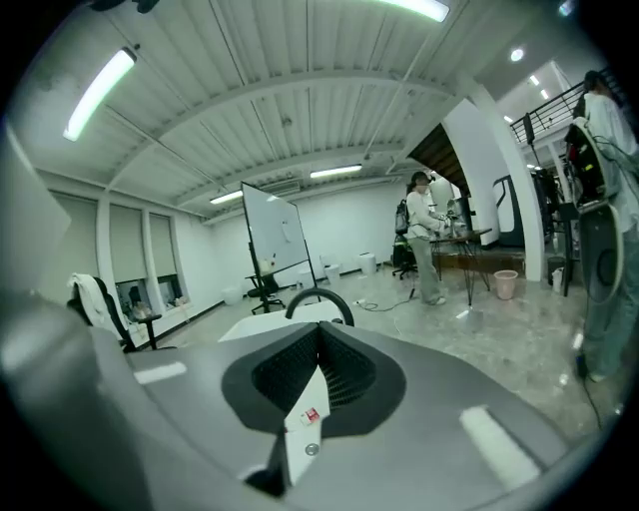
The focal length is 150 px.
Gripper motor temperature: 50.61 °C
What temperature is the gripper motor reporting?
The gripper motor is reporting 50.61 °C.

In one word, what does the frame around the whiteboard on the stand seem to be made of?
Metal

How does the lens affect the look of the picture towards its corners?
The wide fisheye view bends straight lines, and the corners fade to black.

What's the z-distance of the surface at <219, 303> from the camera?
12.5 ft

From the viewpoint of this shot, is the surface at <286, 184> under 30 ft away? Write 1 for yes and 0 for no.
1

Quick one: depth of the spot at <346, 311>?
1.3 ft

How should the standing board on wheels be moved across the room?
Hold it by its frame and roll it slowly, keeping it clear of the cables on the floor.

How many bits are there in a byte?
Eight bits

